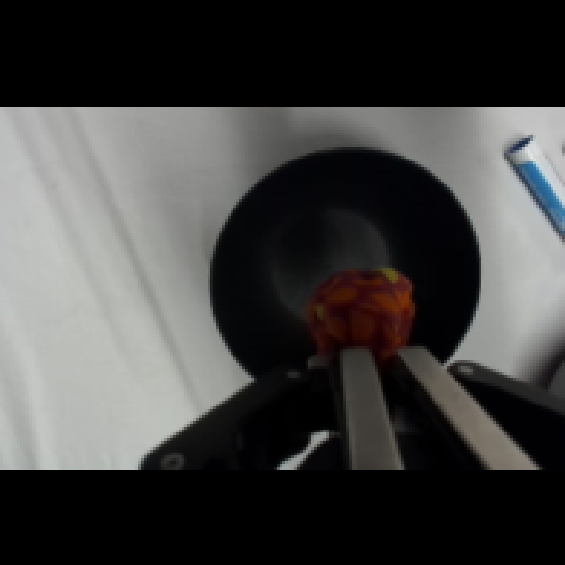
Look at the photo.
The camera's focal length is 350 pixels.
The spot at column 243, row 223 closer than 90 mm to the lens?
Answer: No
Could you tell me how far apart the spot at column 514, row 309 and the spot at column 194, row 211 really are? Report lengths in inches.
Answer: 10.8 in
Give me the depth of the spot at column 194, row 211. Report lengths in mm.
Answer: 271 mm
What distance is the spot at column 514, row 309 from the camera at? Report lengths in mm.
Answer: 291 mm
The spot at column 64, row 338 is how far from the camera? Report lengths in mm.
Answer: 293 mm
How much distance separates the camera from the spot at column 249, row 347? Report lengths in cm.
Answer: 24.5 cm
